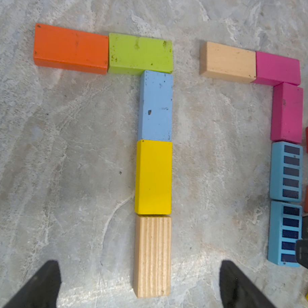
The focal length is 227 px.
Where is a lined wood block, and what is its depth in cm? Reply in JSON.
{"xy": [152, 255], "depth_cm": 19.1}
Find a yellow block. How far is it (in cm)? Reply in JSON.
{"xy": [154, 176], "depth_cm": 19.8}
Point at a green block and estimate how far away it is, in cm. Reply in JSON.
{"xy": [141, 54], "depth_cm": 20.8}
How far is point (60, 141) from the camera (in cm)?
19.6
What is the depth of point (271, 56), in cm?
24.9
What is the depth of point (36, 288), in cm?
7.6
